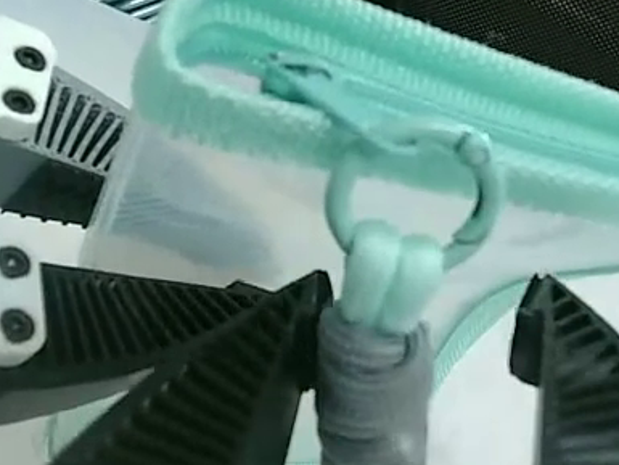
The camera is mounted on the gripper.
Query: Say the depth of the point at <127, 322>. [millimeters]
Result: about 151 millimeters
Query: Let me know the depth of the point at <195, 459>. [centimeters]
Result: about 9.2 centimeters
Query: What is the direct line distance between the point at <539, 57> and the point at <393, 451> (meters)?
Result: about 0.575 meters
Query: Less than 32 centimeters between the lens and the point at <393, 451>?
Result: yes
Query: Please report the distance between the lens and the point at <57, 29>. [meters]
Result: about 0.584 meters
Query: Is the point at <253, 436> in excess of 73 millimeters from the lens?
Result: yes
